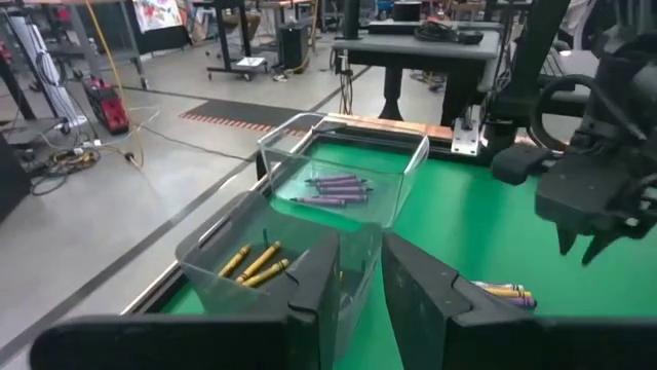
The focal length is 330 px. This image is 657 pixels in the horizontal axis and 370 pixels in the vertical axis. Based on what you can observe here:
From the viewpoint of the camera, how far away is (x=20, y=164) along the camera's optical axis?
2.102 metres

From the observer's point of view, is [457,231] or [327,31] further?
[327,31]

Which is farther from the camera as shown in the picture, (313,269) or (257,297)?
(257,297)

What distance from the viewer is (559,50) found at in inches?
45.54

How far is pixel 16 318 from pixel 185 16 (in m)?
5.174

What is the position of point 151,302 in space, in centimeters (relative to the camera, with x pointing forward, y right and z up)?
(36.8, -20.1, -12.8)

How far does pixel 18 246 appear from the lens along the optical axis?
1.730 m

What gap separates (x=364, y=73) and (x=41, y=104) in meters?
3.425

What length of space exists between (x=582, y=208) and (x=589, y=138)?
0.072 metres

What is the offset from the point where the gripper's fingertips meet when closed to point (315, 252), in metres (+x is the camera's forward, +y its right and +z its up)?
(-0.021, -0.014, 0.002)

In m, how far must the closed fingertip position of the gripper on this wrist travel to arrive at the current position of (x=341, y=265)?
0.324

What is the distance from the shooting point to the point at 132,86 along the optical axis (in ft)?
13.191

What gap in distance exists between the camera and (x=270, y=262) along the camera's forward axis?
1.415ft

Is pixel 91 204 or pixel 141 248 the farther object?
pixel 91 204

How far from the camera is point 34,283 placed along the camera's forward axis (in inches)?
59.89

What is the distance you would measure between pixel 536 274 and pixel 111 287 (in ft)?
5.541

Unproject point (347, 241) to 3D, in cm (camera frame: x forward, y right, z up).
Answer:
(40.4, 1.9, -6.4)

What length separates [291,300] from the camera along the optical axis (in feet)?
0.204

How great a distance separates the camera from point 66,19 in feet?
11.411

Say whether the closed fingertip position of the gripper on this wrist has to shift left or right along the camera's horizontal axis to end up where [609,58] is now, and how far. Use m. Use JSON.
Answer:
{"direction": "right", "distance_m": 0.202}

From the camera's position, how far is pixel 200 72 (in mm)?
4482

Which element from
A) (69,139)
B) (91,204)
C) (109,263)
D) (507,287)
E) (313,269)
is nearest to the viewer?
(313,269)

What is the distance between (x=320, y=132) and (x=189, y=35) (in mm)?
5678

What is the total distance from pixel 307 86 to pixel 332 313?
3.983 metres

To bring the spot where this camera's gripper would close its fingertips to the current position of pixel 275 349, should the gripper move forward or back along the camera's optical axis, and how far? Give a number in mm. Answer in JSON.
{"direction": "back", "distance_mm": 74}

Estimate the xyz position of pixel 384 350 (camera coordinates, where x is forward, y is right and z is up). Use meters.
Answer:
(0.332, 0.053, -0.163)

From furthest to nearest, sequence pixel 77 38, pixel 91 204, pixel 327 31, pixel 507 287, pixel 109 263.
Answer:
pixel 327 31
pixel 77 38
pixel 91 204
pixel 109 263
pixel 507 287
